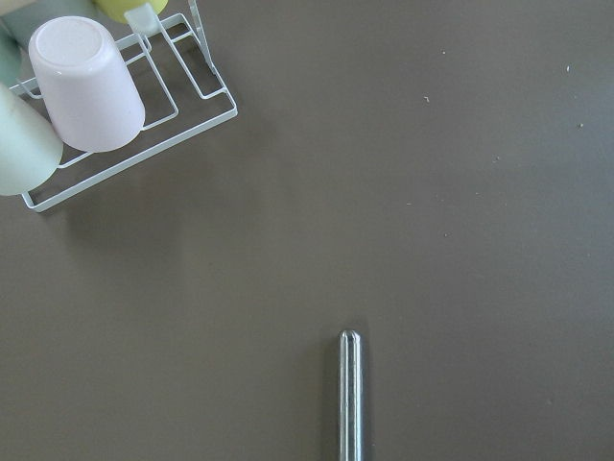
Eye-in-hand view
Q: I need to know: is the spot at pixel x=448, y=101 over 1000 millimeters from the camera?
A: no
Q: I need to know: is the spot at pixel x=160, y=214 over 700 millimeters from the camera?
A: no
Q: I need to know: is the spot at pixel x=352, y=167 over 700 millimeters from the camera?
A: no
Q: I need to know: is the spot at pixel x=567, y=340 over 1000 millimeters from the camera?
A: no
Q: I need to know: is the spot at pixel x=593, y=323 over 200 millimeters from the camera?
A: yes
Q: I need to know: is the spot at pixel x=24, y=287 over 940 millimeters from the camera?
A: no
